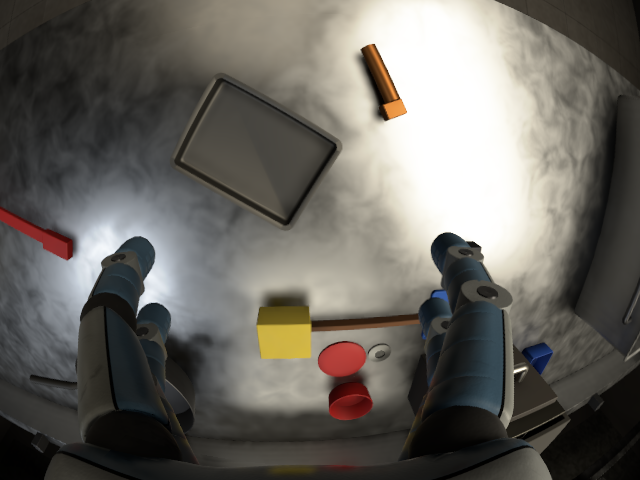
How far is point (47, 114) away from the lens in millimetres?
290

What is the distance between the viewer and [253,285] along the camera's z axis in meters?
0.429

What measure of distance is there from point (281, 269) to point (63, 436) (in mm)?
844

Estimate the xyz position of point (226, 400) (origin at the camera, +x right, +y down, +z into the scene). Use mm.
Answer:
(-199, 341, 524)

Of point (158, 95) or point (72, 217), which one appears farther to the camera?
point (72, 217)

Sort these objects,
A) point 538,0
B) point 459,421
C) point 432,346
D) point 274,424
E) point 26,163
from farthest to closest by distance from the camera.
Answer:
1. point 538,0
2. point 274,424
3. point 26,163
4. point 432,346
5. point 459,421

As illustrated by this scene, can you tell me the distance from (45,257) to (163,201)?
12.53 inches

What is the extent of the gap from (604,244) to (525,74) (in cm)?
46.3

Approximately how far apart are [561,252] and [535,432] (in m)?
0.383

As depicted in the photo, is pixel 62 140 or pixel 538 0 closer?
pixel 62 140

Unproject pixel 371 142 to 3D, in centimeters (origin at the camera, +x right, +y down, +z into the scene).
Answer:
(6.9, -13.1, 36.8)

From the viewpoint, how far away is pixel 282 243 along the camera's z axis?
40.9cm

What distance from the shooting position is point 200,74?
0.314 meters

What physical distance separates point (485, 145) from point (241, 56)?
14.84 inches

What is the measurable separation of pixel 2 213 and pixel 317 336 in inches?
27.12

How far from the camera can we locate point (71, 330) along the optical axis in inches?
17.19

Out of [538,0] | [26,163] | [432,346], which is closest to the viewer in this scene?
[432,346]

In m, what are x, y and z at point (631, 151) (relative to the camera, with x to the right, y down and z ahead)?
(0.694, -0.197, 0.344)

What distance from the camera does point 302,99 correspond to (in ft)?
1.117

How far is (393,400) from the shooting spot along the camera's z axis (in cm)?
56.6

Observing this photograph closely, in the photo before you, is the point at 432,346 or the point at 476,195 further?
the point at 476,195

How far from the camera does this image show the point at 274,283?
431 mm

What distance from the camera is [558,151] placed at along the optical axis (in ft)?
1.281
